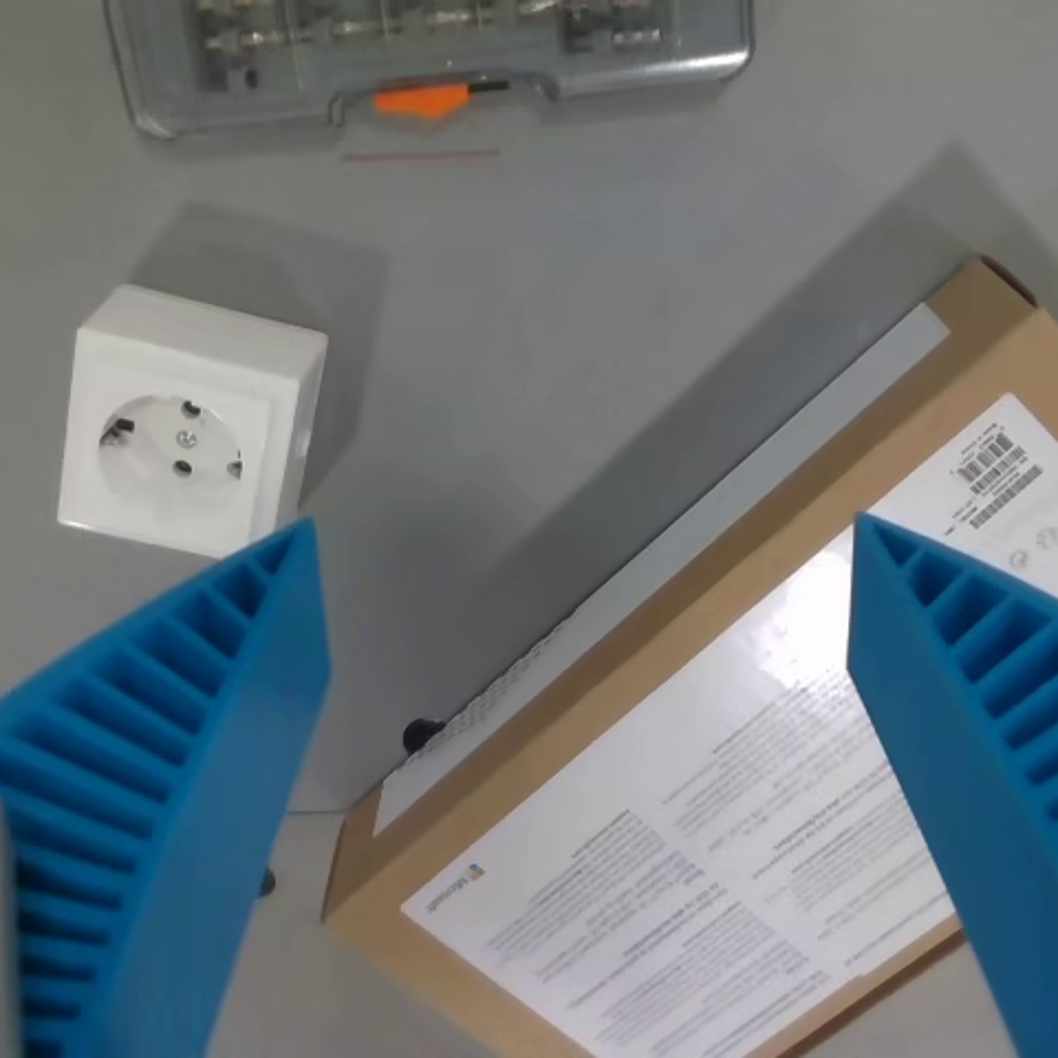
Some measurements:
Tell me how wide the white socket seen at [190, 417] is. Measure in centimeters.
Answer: I'd put it at 6.7 centimeters.
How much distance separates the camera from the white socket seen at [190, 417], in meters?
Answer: 0.389 meters.
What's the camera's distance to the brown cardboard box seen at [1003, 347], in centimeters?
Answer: About 35.4 centimeters from the camera.
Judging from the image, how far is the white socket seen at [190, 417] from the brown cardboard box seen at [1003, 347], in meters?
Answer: About 0.228 meters.
